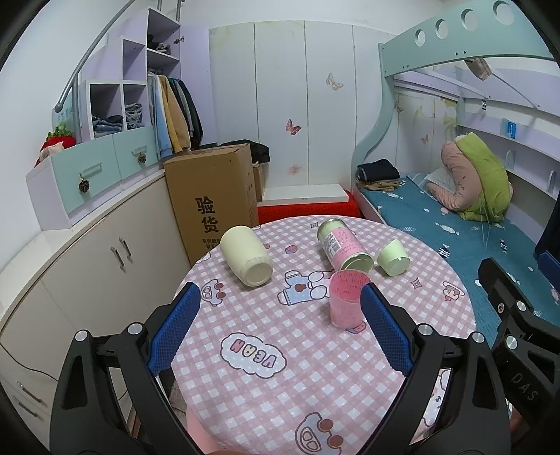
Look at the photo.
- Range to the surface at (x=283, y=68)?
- 1.349 metres.
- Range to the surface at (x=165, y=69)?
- 1.217 metres.
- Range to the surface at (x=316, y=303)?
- 0.334 metres.
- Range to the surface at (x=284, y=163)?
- 1.739 metres.
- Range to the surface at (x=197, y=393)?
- 0.197 metres.
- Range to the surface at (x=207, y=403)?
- 0.185 metres.
